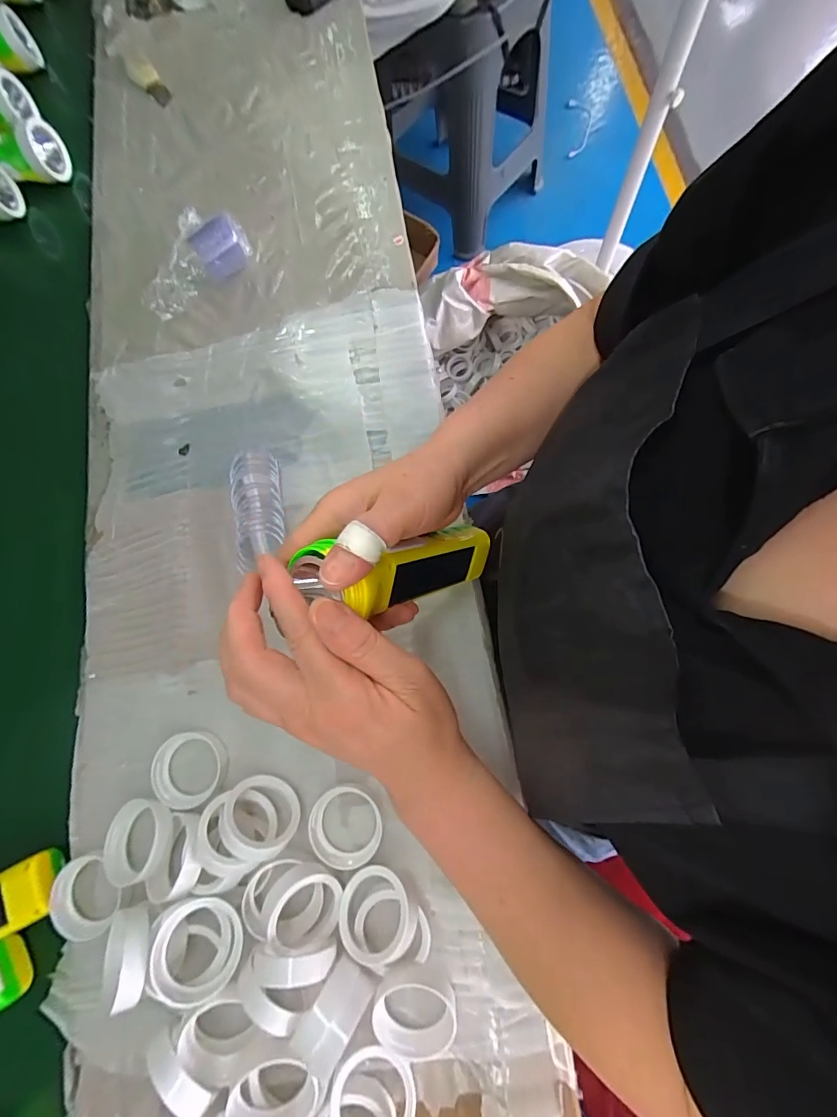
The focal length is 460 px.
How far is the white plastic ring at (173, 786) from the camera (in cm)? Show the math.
Edge pixels: (189, 731), (189, 810)
Real size ~ 6.0 cm
Size in pixels = 810 - 731 = 79 px
Depth = focal length * real size / size in pixels = 460 * 6.0 / 79 = 34.9 cm
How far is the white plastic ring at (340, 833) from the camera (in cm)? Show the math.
Edge pixels: (345, 784), (345, 871)
Real size ~ 6.2 cm
Size in pixels = 871 - 784 = 87 px
Depth = focal length * real size / size in pixels = 460 * 6.2 / 87 = 32.8 cm
